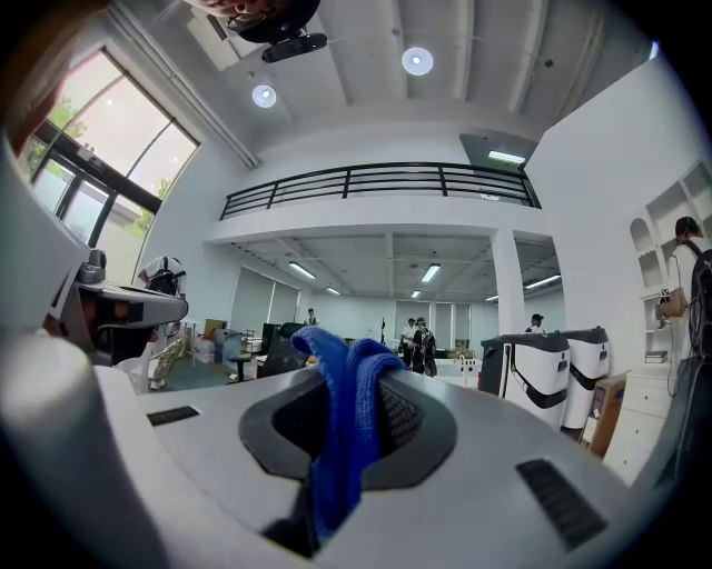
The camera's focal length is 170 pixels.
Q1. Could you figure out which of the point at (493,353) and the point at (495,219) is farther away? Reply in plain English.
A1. Between the point at (493,353) and the point at (495,219), the greater distance from the camera belongs to the point at (495,219).

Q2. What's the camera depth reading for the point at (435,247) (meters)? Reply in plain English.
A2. From where the picture was taken, the point at (435,247) is about 2.92 m away.

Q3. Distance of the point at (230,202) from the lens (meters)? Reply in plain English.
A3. Measured from the camera, the point at (230,202) is 3.17 m away.

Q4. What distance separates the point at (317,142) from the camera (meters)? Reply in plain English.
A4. Measured from the camera, the point at (317,142) is 3.08 m away.

